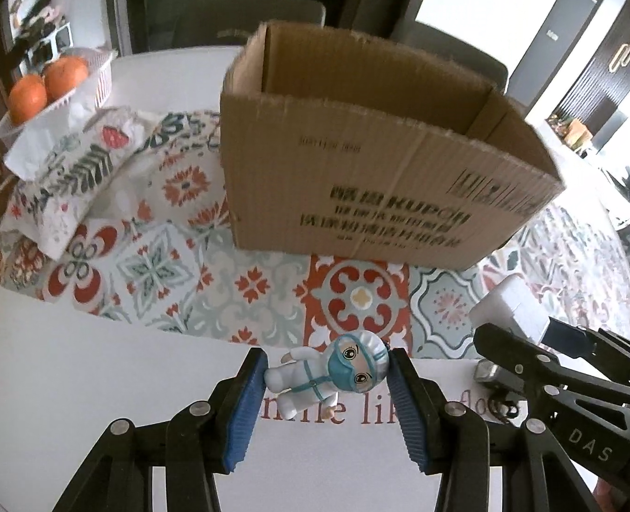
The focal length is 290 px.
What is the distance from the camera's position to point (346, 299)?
23.8 cm

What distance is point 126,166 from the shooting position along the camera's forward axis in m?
0.277

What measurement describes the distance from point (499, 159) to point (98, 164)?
349mm

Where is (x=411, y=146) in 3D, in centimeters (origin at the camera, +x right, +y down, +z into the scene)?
(5.0, -5.9, 13.7)

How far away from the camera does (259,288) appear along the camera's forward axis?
0.757ft

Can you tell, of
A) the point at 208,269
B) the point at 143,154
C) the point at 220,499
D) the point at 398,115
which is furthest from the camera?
the point at 143,154

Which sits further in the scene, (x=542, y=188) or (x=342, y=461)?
(x=342, y=461)

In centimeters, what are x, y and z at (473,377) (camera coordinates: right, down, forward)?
(14.7, 11.0, 21.7)

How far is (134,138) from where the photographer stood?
0.269 m

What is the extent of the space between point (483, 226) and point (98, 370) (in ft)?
1.090

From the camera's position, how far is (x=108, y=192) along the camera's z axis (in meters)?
0.256

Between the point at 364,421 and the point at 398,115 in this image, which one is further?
the point at 398,115

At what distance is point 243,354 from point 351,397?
8.9cm

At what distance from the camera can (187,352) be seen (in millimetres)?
196

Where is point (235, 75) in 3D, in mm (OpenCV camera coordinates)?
(-43, -98, 127)

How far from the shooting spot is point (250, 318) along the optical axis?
8.55 inches

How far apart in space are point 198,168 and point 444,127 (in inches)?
10.73

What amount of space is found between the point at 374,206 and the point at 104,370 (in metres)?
0.246

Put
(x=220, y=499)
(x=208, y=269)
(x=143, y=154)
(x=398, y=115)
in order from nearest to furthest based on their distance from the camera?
(x=220, y=499), (x=208, y=269), (x=398, y=115), (x=143, y=154)

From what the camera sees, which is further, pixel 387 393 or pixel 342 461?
pixel 387 393

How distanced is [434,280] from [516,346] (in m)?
0.154

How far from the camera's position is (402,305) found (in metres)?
0.243

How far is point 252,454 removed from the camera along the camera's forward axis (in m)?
0.166
